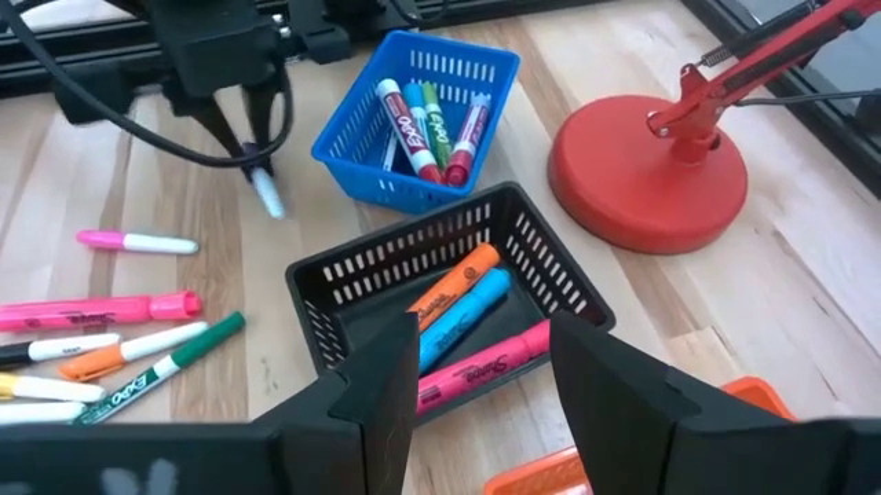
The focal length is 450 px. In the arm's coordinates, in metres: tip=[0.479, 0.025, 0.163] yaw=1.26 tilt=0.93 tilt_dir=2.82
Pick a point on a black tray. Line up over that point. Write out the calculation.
Black tray: at (328, 310)
Going straight down, the gripper lands at: (457, 445)
Error right in the image ≈ -0.083 m
Error up in the image ≈ 0.079 m
Image right, in the arm's axes = (cos(yaw), sin(yaw)) = (cos(1.26), sin(1.26)) = (0.306, 0.952)
Image up, in the arm's axes = (-sin(yaw), cos(yaw)) = (-0.952, 0.306)
Move = error right · image right + error up · image up = -0.083 · (0.306, 0.952) + 0.079 · (-0.952, 0.306) = (-0.101, -0.055) m
New position = tip + move = (0.479, 0.025) + (-0.101, -0.055) = (0.378, -0.030) m
Distance to move = √((-0.101)² + (-0.055)²) = 0.115 m
Lined up already (within 0.02 m)? 0.115 ≥ 0.02, so no
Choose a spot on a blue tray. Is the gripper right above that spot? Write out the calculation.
Blue tray: at (485, 72)
Going straight down, the gripper lands at: (457, 445)
Error right in the image ≈ 0.024 m
Error up in the image ≈ 0.279 m
Image right, in the arm's axes = (cos(yaw), sin(yaw)) = (cos(1.26), sin(1.26)) = (0.306, 0.952)
Image up, in the arm's axes = (-sin(yaw), cos(yaw)) = (-0.952, 0.306)
Move = error right · image right + error up · image up = 0.024 · (0.306, 0.952) + 0.279 · (-0.952, 0.306) = (-0.258, 0.108) m
New position = tip + move = (0.479, 0.025) + (-0.258, 0.108) = (0.221, 0.133) m
Distance to move = √((-0.258)² + 0.108²) = 0.280 m
Lined up (within 0.02 m)? 0.280 ≥ 0.02, so no
